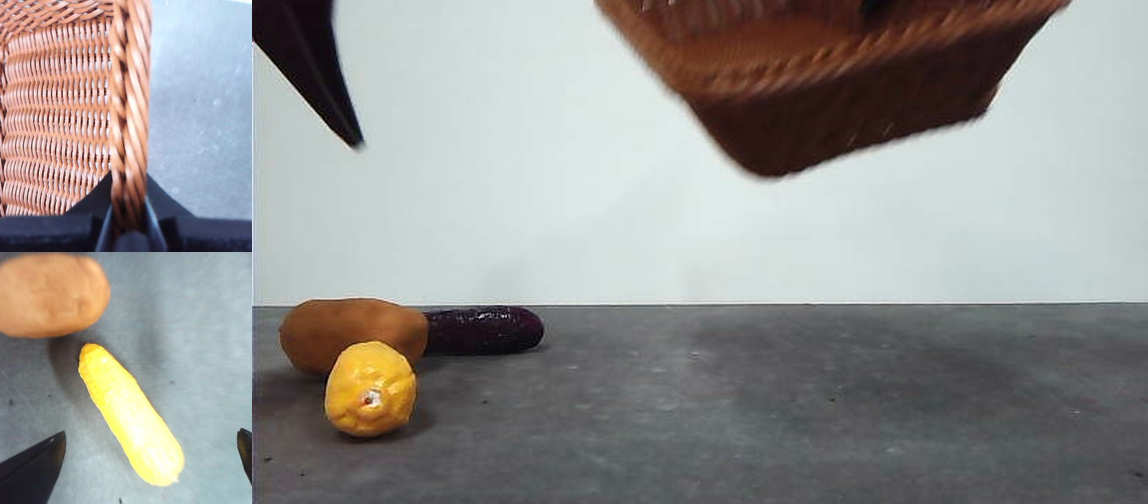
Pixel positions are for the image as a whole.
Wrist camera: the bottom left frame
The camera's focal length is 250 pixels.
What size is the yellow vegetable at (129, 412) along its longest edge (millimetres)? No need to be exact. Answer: 138 mm
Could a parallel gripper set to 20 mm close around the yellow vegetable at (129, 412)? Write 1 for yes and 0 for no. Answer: 0
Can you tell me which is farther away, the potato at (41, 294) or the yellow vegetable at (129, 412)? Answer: the yellow vegetable
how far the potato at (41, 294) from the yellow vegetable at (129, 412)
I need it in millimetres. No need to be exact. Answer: 104 mm
